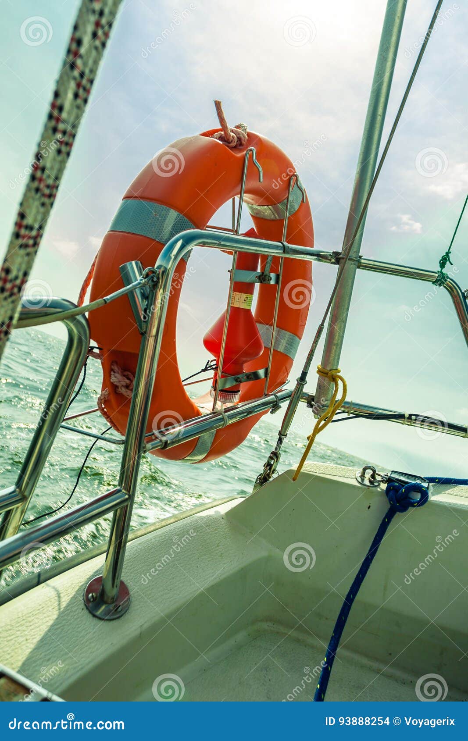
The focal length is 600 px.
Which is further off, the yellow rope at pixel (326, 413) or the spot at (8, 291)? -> the yellow rope at pixel (326, 413)
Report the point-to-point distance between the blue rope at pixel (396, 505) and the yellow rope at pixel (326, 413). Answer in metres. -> 0.208 meters
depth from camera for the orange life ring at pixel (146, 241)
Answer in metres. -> 1.150 meters
